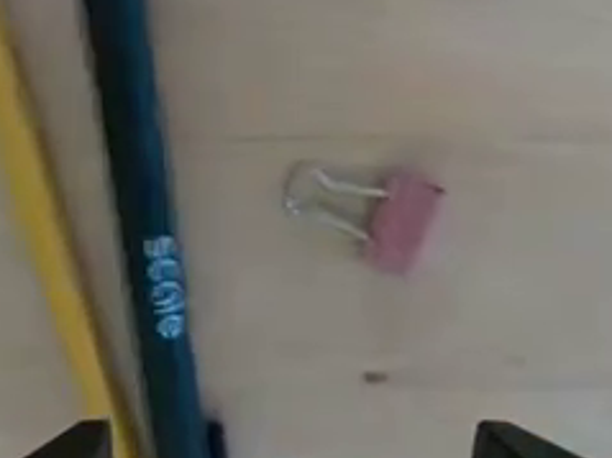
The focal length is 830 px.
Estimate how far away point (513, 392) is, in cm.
16.3
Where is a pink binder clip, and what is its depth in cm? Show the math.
Pixel: (403, 198)
Endpoints: (295, 170), (426, 236)
Size in the image = √((426 - 295)² + (236 - 170)²) = 147 px
Real size ≈ 2.7 cm
Depth = focal length × real size / size in the image = 830 × 2.7 / 147 = 15.2 cm
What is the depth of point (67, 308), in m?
0.152
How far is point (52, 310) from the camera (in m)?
0.153
